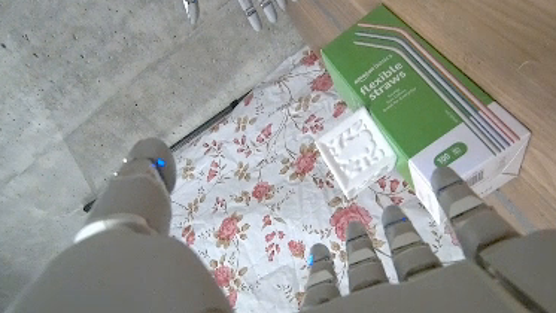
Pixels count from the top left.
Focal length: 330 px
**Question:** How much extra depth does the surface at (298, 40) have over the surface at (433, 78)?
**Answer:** 0.739m

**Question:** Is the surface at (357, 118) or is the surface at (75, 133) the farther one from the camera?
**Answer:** the surface at (75, 133)

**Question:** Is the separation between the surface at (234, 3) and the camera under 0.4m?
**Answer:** no

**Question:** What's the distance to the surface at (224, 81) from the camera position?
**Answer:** 1.027m

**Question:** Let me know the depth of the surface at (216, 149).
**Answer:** 0.938m

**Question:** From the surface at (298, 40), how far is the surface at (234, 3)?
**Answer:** 0.211m

